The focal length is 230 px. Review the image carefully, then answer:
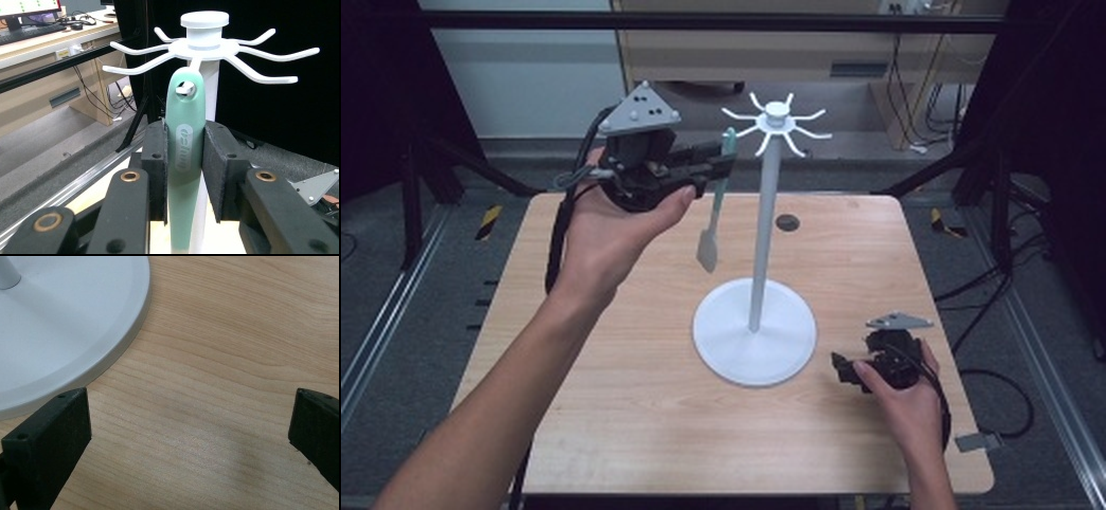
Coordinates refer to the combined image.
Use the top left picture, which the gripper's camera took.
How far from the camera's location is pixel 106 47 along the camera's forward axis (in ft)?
4.025

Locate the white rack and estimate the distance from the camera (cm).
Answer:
(205, 45), 12.4 cm

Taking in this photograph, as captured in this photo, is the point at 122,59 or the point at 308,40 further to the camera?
the point at 122,59

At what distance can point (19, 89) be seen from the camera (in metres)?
1.263

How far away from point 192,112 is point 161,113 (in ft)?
5.591

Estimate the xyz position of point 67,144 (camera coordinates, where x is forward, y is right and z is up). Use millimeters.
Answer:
(1716, -778, -133)

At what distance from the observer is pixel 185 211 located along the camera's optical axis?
153 millimetres

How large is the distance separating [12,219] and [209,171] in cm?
151.2

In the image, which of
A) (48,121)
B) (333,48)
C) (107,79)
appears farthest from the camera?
(48,121)

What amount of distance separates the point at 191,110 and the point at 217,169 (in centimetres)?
2.7

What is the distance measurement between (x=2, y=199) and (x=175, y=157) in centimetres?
161.1

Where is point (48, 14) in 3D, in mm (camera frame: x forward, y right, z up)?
(1591, -862, 802)

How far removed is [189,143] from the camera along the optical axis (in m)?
0.112

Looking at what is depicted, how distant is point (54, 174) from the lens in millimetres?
1486

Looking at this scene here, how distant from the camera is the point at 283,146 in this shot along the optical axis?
57.72 inches

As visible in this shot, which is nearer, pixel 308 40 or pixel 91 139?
pixel 308 40

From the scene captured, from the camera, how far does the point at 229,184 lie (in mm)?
81

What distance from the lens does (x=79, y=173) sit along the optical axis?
148.7cm
